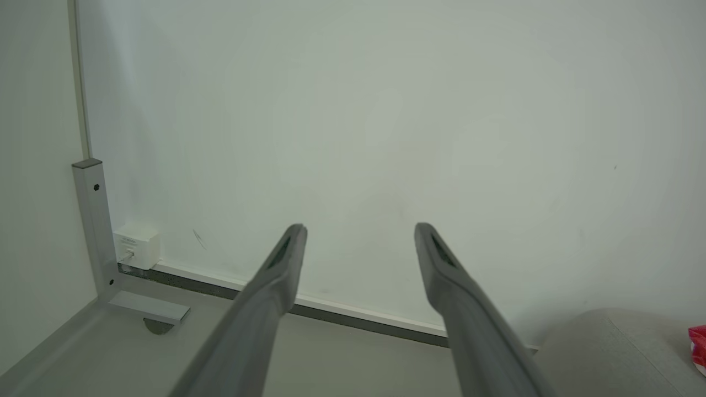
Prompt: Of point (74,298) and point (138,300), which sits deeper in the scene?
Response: point (138,300)

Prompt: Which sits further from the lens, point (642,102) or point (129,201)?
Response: point (129,201)

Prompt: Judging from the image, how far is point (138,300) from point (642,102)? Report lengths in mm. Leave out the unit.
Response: 1140

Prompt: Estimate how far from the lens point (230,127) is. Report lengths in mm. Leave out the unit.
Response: 564

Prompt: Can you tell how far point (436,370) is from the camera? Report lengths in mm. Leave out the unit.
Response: 707

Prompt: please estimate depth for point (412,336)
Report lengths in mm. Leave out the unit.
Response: 770

